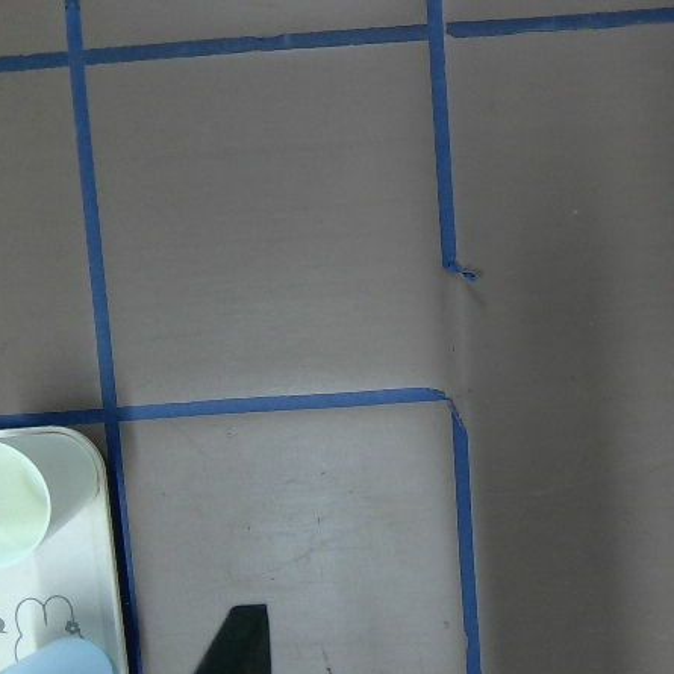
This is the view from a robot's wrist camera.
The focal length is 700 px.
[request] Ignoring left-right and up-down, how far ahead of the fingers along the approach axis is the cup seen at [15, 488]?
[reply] The fingertips would come level with the cup seen at [15, 488] after a forward move of 12.5 inches.
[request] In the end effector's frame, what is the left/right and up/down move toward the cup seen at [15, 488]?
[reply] Aligning the claw with the cup seen at [15, 488] in the gripper frame takes 12.0 inches left and 2.5 inches down.
